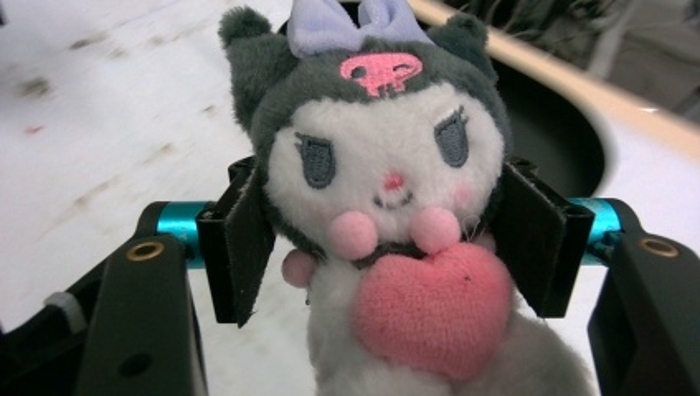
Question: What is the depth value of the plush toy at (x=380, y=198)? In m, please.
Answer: 0.082 metres

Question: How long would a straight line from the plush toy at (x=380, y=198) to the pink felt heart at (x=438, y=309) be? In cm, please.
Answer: 2.7 centimetres

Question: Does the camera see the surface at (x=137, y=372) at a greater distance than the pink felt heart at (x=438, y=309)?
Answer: no

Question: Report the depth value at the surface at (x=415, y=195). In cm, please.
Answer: 8.2 centimetres

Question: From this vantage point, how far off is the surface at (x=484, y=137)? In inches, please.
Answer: 3.4 inches

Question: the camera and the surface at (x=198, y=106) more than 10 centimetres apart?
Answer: yes

